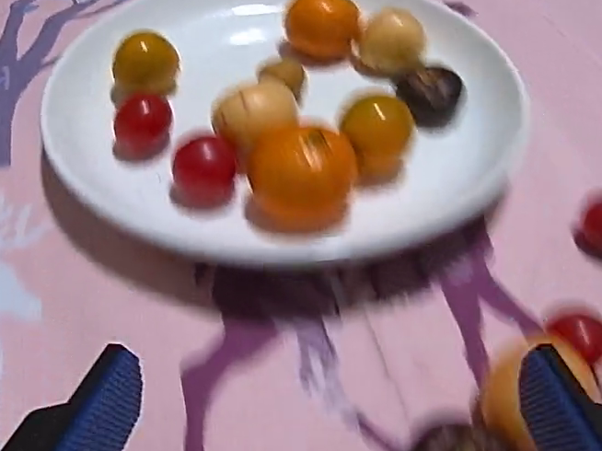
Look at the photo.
To widen the gap between the red tomato located at (206, 167) and the orange located at (303, 170), which way in the picture should the red tomato located at (206, 167) be slid, left or right? Format: JSON Answer: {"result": "left"}
Would sliding the red tomato located at (206, 167) a little rightward in the image bring it nearer to the orange located at (303, 170)? Format: JSON Answer: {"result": "yes"}
